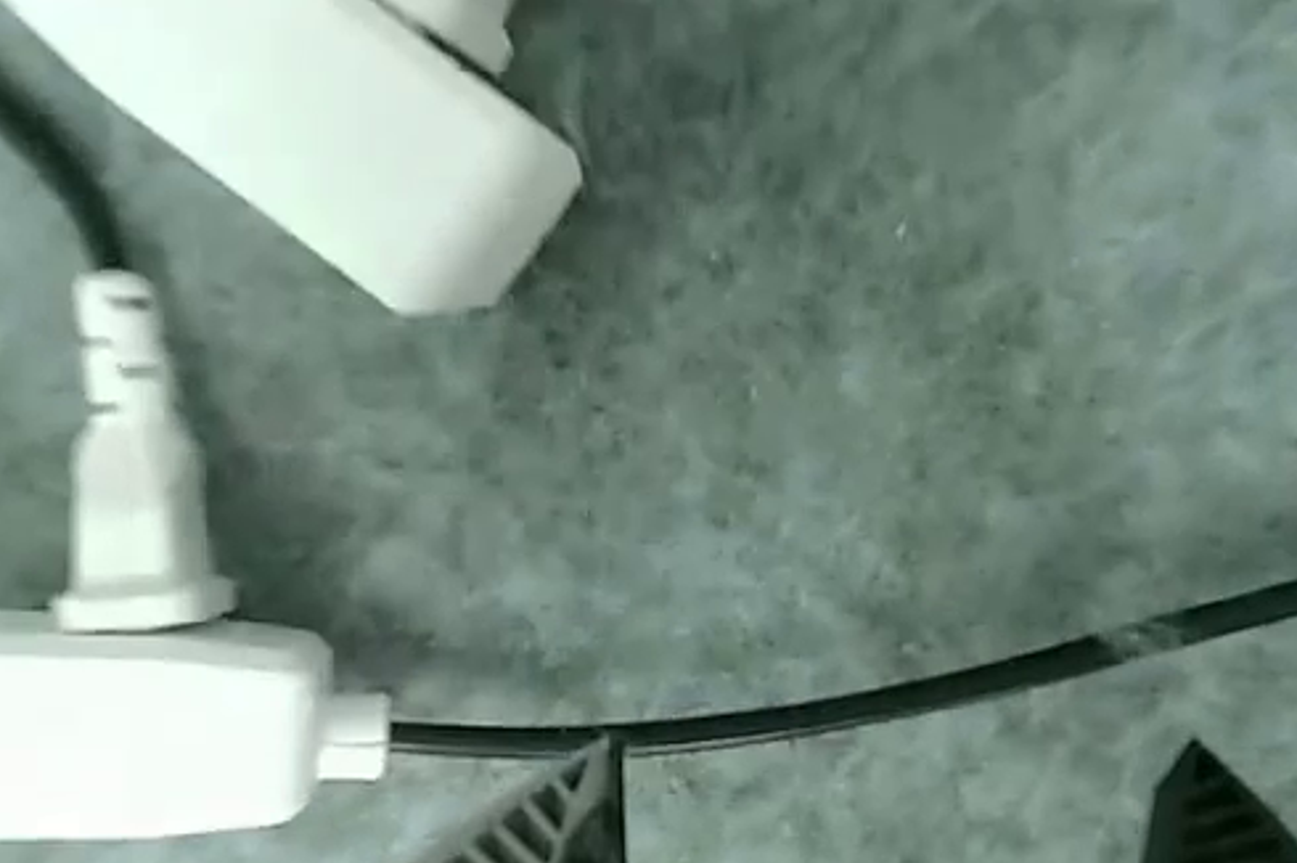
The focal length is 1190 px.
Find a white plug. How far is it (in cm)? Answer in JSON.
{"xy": [48, 737], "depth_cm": 12.3}
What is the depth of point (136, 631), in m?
0.129
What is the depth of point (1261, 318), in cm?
13.6
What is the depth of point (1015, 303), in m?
0.136
